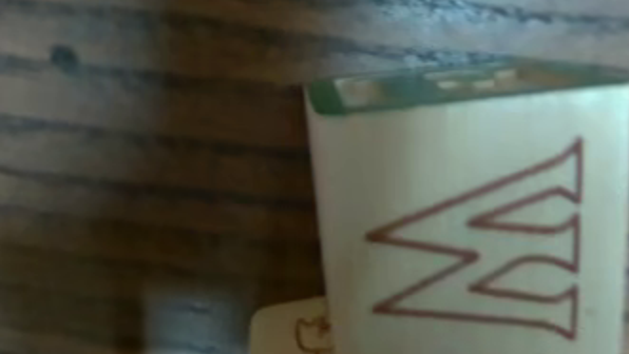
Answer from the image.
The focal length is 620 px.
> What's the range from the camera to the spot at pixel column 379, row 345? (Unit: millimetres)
60
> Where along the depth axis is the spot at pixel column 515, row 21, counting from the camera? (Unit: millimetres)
83
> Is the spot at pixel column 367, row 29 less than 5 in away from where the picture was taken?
yes
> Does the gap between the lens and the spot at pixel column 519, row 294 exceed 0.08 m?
no
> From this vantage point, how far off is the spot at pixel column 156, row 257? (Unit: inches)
3.5
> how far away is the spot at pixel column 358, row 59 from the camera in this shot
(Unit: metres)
0.083
